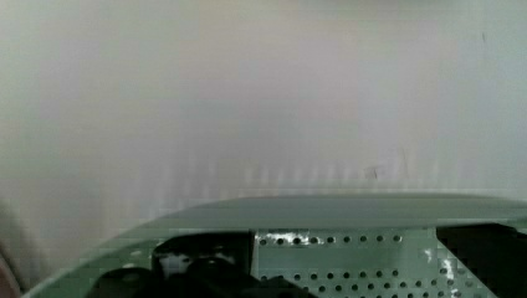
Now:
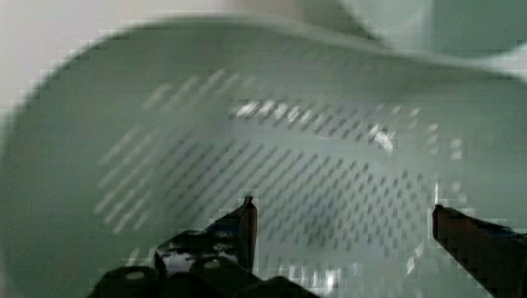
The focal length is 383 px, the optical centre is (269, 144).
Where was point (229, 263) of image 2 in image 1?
on the gripper
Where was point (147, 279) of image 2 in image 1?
on the gripper
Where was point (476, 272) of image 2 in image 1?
on the gripper
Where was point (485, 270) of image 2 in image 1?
on the gripper
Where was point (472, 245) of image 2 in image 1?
on the gripper
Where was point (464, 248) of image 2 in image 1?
on the gripper
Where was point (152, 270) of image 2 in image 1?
on the gripper
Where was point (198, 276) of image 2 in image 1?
on the gripper
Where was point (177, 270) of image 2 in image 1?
on the gripper
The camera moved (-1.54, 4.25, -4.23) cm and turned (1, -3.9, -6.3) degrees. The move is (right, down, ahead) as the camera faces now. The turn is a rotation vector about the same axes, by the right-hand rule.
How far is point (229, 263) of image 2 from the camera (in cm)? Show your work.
Same point in image 1: it moves with the camera, so can't triangulate
Estimated depth ≈ 10.3 cm
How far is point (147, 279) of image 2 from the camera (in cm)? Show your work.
Same point in image 1: it moves with the camera, so can't triangulate
Estimated depth ≈ 9.5 cm
